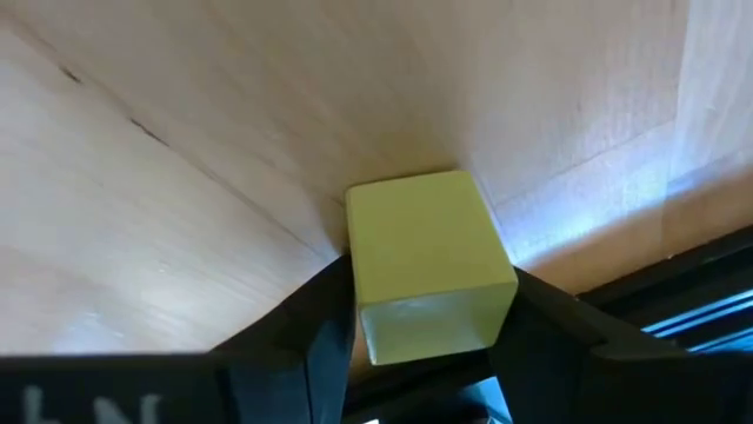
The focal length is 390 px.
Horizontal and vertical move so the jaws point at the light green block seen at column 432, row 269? Move the gripper 0.001 m to the right and 0.020 m up.
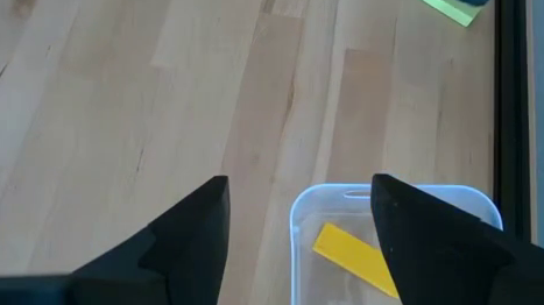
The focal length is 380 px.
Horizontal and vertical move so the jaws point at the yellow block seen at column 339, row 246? Move the gripper 0.049 m to the right and 0.137 m down.
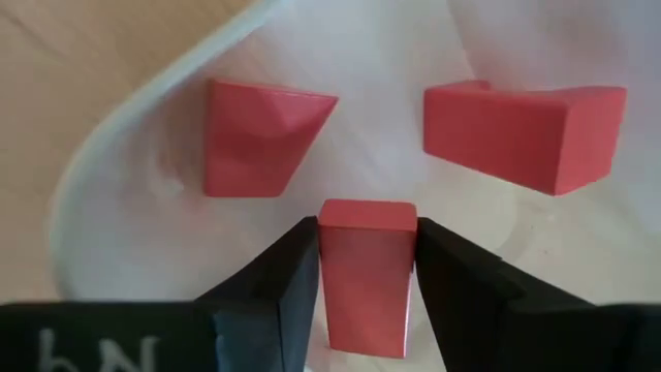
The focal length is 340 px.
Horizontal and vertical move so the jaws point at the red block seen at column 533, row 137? Move the gripper 0.049 m to the right and 0.035 m up.
